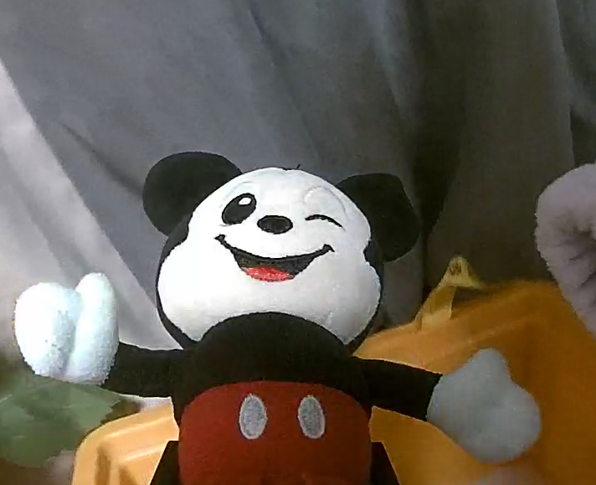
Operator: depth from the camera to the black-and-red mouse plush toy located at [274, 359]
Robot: 0.099 metres
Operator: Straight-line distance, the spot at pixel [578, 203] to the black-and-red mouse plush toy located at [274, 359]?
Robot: 0.095 metres
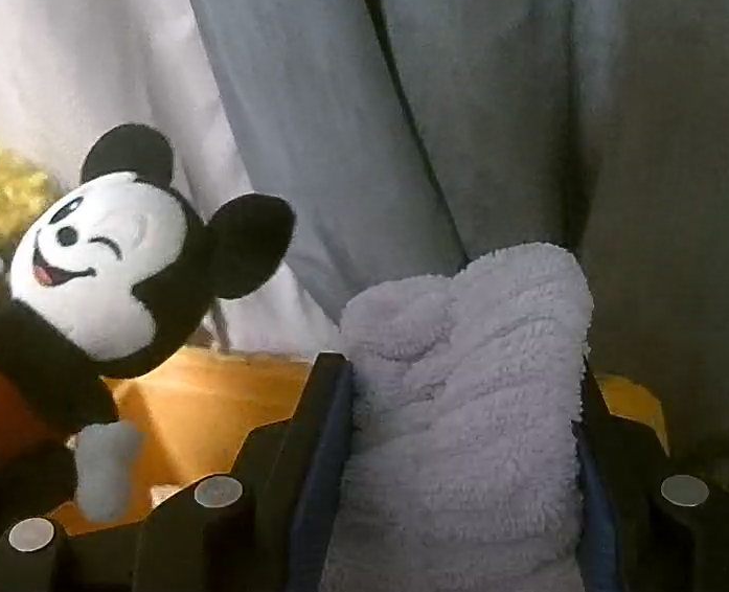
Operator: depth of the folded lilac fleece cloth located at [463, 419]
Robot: 0.101 metres
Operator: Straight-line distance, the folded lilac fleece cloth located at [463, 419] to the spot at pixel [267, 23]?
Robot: 0.239 metres
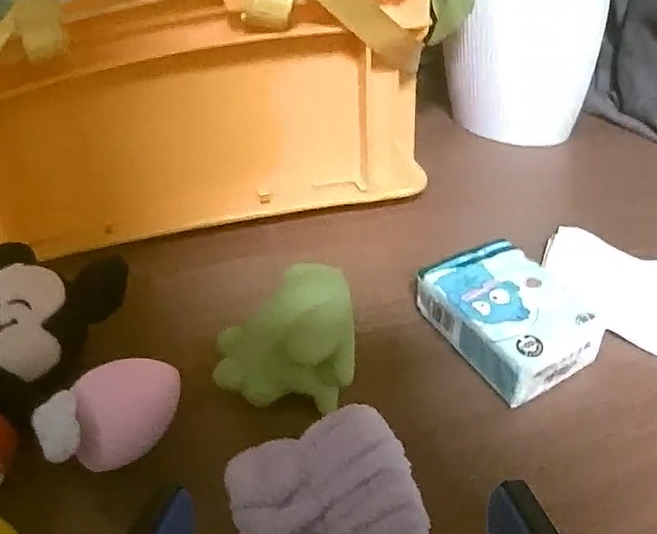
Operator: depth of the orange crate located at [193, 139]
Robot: 0.282 metres
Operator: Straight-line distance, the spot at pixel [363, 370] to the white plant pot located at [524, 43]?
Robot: 0.271 metres
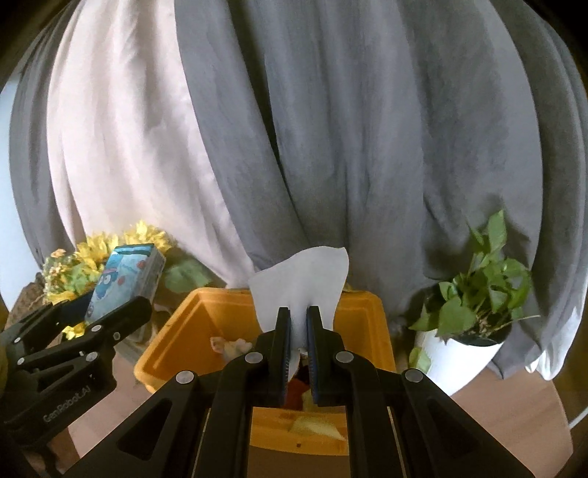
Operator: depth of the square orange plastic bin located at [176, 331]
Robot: 0.273 metres
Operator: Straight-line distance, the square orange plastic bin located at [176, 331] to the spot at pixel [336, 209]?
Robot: 0.291 metres
